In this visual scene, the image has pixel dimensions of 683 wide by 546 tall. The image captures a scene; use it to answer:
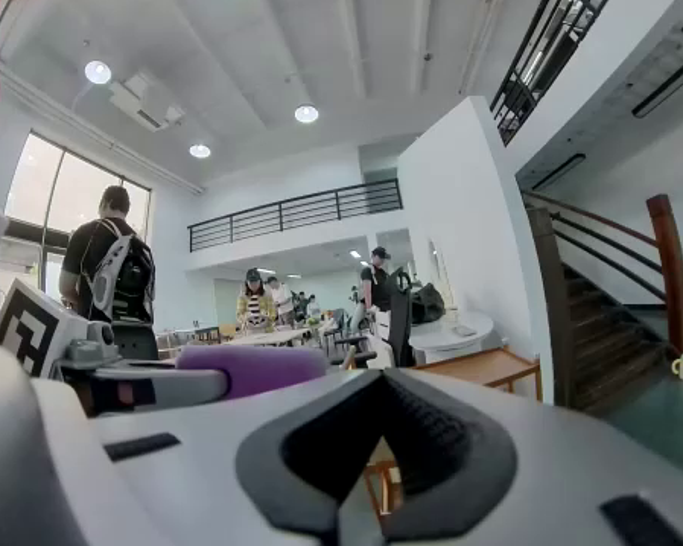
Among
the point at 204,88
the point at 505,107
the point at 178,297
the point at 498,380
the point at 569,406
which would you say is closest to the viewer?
the point at 498,380

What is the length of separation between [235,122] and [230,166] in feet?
3.79

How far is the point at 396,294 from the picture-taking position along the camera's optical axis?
1.29 meters

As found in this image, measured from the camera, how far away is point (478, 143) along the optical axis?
952 mm

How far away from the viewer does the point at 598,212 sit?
5.596ft

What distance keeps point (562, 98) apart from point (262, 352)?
9.070 ft

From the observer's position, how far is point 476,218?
1188 mm

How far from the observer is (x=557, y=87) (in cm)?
113.0

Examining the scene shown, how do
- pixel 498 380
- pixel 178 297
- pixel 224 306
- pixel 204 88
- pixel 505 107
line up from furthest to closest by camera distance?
pixel 224 306 > pixel 178 297 > pixel 204 88 > pixel 505 107 > pixel 498 380

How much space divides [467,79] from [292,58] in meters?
3.62

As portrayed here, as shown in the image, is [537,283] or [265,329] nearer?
[537,283]

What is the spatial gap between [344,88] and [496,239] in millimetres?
4888

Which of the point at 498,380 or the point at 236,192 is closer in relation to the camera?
the point at 498,380

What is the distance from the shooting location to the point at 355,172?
4.77 meters

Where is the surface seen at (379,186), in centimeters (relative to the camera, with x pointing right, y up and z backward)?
(77.3, 184.9, -462.5)

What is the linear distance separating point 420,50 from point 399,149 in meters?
2.21

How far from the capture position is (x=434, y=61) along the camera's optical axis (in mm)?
3217

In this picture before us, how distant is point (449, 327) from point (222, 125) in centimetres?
592.1

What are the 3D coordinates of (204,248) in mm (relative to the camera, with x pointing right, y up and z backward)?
(-3330, 540, -5323)

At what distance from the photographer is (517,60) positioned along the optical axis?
1504mm

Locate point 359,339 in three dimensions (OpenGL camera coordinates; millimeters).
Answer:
(115, -452, -1526)

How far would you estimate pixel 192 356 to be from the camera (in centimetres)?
17.1

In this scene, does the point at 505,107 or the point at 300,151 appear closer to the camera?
the point at 505,107
